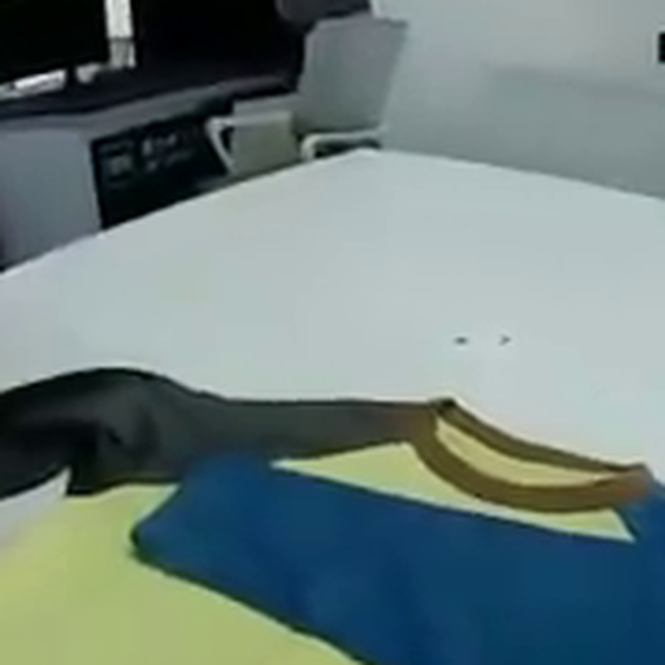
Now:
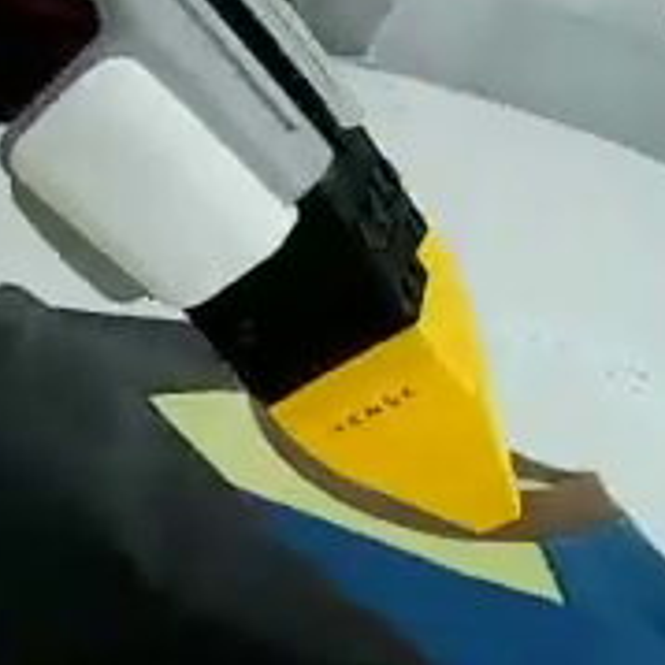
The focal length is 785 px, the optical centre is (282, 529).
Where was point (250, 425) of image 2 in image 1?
[415, 464]
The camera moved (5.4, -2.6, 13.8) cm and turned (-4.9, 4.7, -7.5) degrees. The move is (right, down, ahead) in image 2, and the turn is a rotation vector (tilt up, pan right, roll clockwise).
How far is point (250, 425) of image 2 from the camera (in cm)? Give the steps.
Match in image 1: (415, 464)
Lens distortion: small
Corrected for the turn = (415, 464) rotated by (4.9, -4.7, 7.5) degrees = (362, 411)
Parallax in x = 362 - 250 = 112 px
Pixels from centre = 362 - 282 = 80 px
Depth = (focal length * move right - pixels from centre * move ahead) / parallax = (785 * 5.4 - 80 * 13.8) / 112 = (4239 - 1104) / 112 = 3135 / 112 = 28.0 cm
